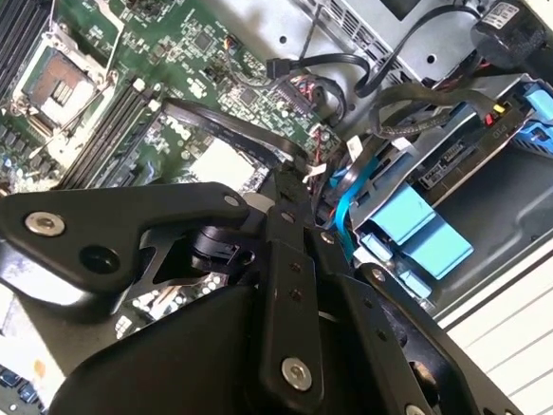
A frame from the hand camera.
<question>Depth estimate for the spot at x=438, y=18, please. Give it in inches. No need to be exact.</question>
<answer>Around 9 in.</answer>
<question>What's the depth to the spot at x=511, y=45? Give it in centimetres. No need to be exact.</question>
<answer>Somewhere near 18 cm.</answer>
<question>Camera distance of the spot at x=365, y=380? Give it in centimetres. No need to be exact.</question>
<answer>Maybe 7 cm.</answer>
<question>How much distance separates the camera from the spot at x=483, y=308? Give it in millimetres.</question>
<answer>Close to 198 mm.</answer>
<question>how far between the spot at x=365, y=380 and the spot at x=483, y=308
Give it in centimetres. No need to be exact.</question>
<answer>16 cm</answer>
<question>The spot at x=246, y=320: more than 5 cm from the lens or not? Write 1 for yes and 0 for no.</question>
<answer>1</answer>
